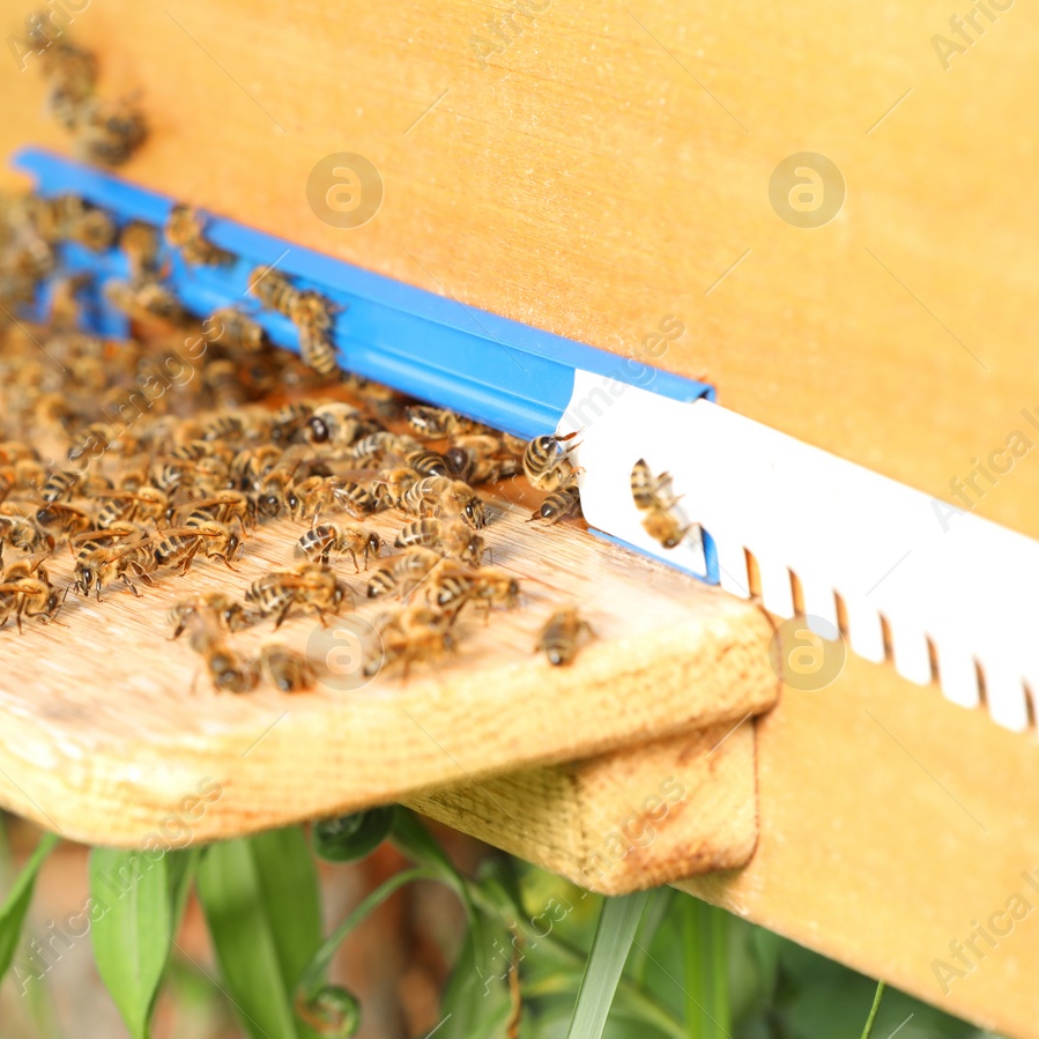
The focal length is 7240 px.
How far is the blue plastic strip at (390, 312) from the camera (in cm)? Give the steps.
Opposite edges: (14, 161), (692, 401)
True span ~ 10.3 cm
Span in pixels = sqrt((692 - 14)**2 + (401 - 161)**2) = 719 px
Depth = focal length * true span / span in pixels = 7240 * 10.3 / 719 = 103.7 cm
